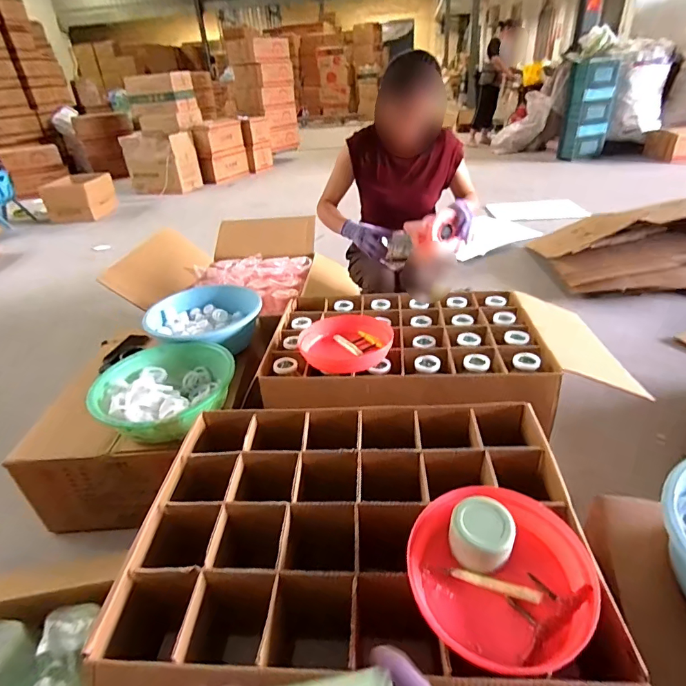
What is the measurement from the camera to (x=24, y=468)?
0.93m

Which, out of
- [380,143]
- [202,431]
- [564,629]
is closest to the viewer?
[564,629]

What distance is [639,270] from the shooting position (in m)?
2.17

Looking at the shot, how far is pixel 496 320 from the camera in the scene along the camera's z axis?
1.20m

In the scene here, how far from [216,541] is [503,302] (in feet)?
3.28

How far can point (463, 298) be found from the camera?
1302 millimetres

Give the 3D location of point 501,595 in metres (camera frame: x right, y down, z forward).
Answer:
(0.207, 0.329, 0.563)

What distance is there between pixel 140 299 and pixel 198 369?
59.9 cm

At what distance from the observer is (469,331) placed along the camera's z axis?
1150 millimetres

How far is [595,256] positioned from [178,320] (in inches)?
81.96

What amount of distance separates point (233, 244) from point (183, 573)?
176.8 cm

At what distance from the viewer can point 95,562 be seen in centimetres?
103.5

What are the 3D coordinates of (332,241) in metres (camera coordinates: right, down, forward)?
(-0.064, -0.616, 2.615)

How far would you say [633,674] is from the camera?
19.93 inches

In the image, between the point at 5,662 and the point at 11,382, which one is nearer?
the point at 5,662

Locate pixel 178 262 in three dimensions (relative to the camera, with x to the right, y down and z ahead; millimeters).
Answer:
(-676, -334, 1778)

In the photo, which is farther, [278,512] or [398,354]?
[398,354]

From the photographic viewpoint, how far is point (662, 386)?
144.4 centimetres

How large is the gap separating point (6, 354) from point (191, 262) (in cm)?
87.3

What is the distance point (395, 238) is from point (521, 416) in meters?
0.74

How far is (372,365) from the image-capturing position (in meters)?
1.00

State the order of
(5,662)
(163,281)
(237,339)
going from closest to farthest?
(5,662), (237,339), (163,281)

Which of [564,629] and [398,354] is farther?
[398,354]
